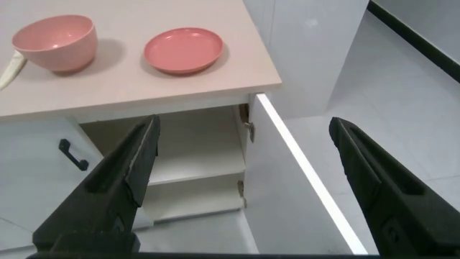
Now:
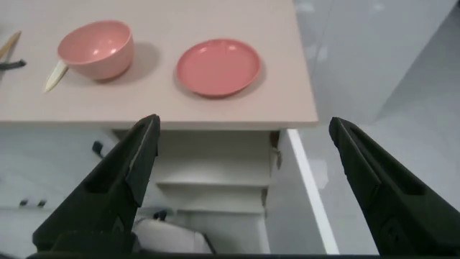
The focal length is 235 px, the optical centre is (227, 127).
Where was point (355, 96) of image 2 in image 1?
[307, 88]
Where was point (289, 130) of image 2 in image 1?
[258, 95]
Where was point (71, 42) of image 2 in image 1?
[27, 35]
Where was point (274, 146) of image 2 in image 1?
[245, 120]
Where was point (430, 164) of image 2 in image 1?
[378, 140]
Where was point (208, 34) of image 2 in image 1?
[168, 27]
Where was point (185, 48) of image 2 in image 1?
[148, 39]
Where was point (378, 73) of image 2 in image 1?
[322, 65]
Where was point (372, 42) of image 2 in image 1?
[313, 37]
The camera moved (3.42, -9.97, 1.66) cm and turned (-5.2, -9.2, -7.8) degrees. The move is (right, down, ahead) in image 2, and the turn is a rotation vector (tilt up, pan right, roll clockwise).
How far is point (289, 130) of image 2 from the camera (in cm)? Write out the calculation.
In image 1: (258, 95)
Lens distortion: small
Without the rotation = (258, 95) rotated by (5.2, 9.2, 7.8) degrees = (304, 79)
Parallax in y = 79 − 130 = -51 px
Pixels from centre = 79 − 127 = -48 px
Depth = (focal length × move down − pixels from centre × move ahead) / parallax = (235 × (-9.97) − (-48) × 1.66) / (-51) = (-2342.95 − (-79.68)) / (-51) = -2263.27 / (-51) = 44.4 cm
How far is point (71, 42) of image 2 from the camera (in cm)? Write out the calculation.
In image 1: (27, 35)
Lens distortion: small
Without the rotation = (27, 35) rotated by (5.2, 9.2, 7.8) degrees = (92, -1)
Parallax in y = -1 − 42 = -43 px
Pixels from centre = -1 − 127 = -128 px
Depth = (focal length × move down − pixels from centre × move ahead) / parallax = (235 × (-9.97) − (-128) × 1.66) / (-43) = (-2342.95 − (-212.48)) / (-43) = -2130.47 / (-43) = 49.5 cm
